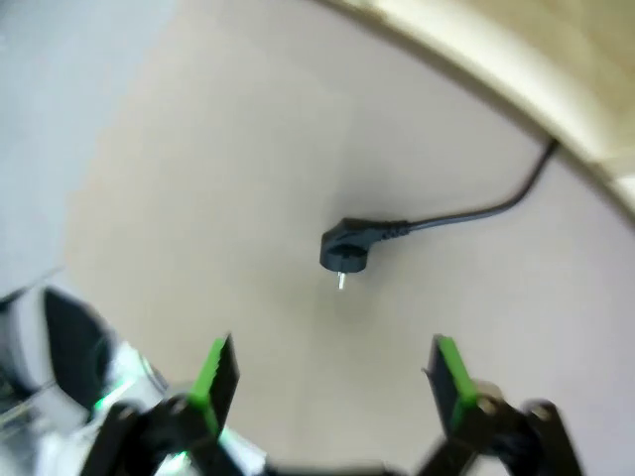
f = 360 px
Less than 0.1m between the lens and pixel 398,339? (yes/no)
No

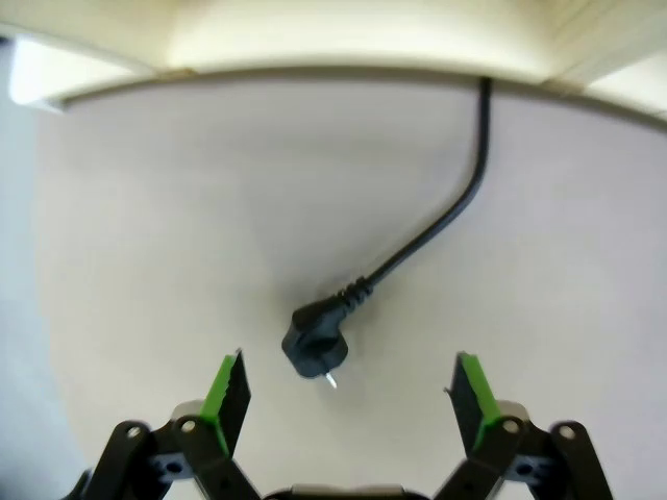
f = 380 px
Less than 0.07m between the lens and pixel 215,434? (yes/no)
No

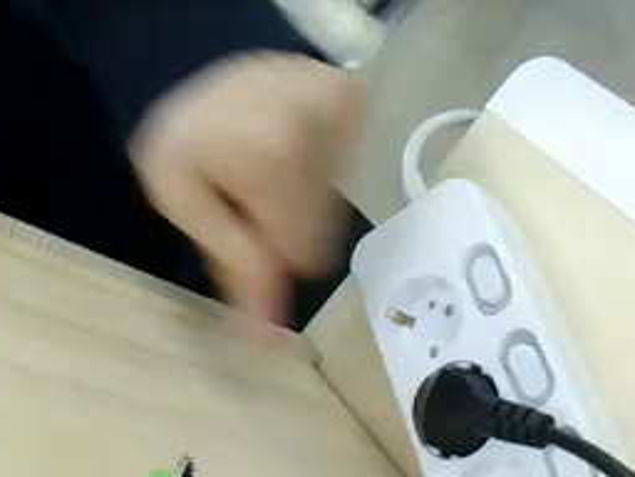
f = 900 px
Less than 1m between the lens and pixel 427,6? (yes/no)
No

